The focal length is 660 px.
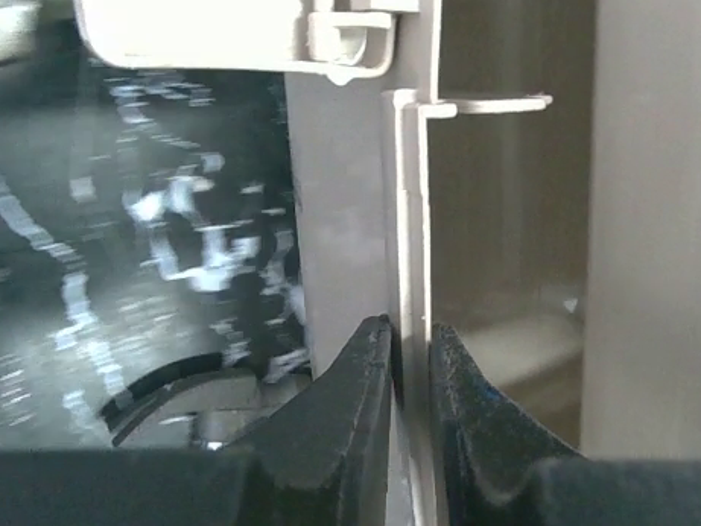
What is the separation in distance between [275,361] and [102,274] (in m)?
0.066

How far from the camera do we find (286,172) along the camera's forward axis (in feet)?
0.751

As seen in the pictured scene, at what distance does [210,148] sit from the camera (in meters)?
0.216

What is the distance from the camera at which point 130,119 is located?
204 mm

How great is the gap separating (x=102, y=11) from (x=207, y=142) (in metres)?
0.106

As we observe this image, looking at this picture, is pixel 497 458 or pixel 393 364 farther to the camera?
pixel 393 364

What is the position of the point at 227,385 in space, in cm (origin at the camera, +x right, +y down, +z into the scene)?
(-4.2, 4.3, 23.5)

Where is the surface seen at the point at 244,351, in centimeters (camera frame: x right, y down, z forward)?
(-3.6, 3.1, 23.5)

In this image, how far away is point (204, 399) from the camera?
0.232 metres

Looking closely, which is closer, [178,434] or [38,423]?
[38,423]

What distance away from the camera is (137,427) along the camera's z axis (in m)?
0.224

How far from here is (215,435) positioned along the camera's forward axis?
0.235m

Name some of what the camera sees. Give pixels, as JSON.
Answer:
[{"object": "tool kit", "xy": [686, 192]}]

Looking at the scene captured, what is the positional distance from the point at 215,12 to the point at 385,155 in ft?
0.128

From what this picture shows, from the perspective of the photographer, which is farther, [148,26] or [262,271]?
[262,271]

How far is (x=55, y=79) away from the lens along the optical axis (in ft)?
0.634

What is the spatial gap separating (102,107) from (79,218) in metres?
0.033

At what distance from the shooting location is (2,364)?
20.2cm
